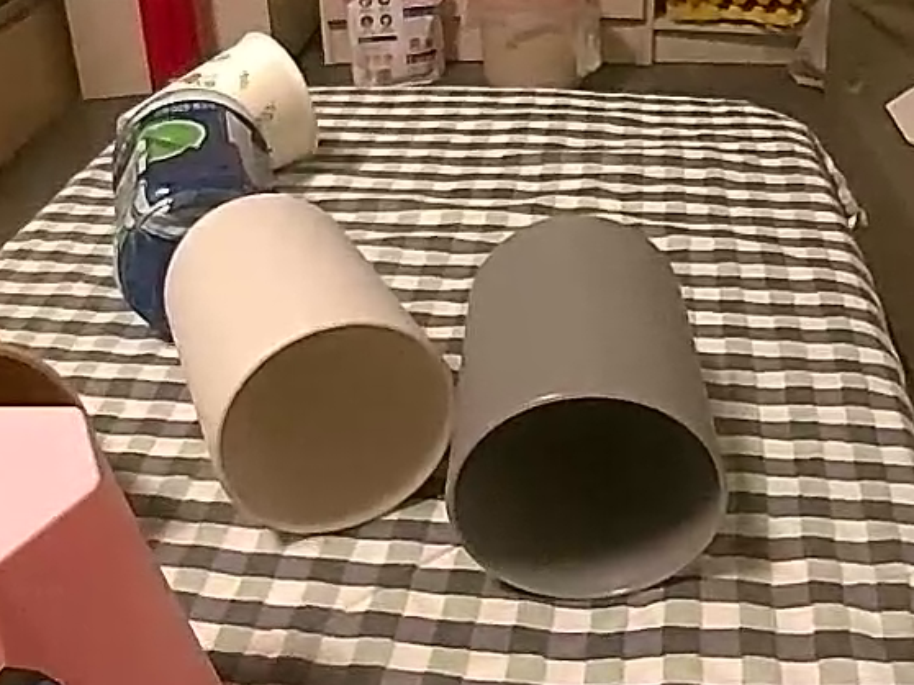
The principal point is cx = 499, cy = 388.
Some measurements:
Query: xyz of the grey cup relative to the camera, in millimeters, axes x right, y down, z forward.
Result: (24, 20, 309)
